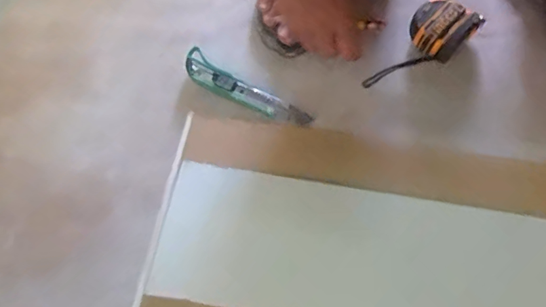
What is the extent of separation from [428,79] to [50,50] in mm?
468

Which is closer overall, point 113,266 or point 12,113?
point 113,266

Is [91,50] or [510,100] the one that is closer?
[510,100]

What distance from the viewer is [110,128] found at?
55.7 centimetres

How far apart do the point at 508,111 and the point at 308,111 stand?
232mm

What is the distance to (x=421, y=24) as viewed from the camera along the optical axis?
52.1cm

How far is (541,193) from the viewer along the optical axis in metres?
0.457

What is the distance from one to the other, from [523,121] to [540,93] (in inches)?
1.91

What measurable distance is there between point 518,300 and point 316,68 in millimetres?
333

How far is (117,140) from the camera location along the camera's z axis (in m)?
0.549

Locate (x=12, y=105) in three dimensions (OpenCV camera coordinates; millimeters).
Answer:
(-302, -59, 572)

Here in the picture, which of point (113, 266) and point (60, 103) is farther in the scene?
point (60, 103)

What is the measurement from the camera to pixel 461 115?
0.515 meters

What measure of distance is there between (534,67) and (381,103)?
19.6cm

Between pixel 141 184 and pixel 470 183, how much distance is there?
35.5 cm

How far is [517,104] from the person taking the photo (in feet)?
1.655

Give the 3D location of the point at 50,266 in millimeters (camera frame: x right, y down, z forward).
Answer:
(-223, 112, 511)

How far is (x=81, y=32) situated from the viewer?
59.3cm

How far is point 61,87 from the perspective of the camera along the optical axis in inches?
22.68

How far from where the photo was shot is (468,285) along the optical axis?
45.8 cm

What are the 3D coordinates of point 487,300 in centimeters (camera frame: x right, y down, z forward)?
(21.2, 14.3, 44.9)
